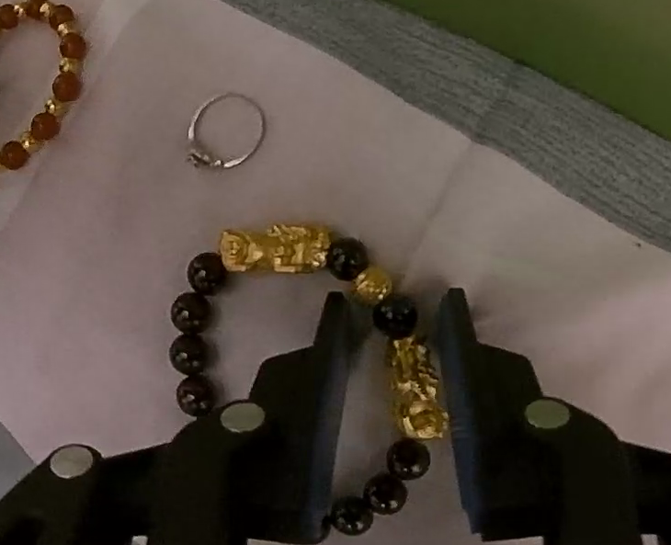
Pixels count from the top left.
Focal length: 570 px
> In this picture, how far from the camera is the surface at x=7, y=265? Report lengths in cm.
14.0 cm
> I'm trying to tell which is farther from the camera, the surface at x=296, y=83 or the surface at x=626, y=479.
the surface at x=296, y=83
> need distance the surface at x=642, y=216 to the surface at x=87, y=492
Report lengths in cm.
12.9 cm
> I need to know which is nearer the camera, the surface at x=87, y=492 or the surface at x=264, y=206.
the surface at x=87, y=492
> distance from camera to the surface at x=51, y=273? Report lengths in cm.
13.9 cm
> what depth is the surface at x=642, y=216 at
Report lengths in cm.
12.3 cm
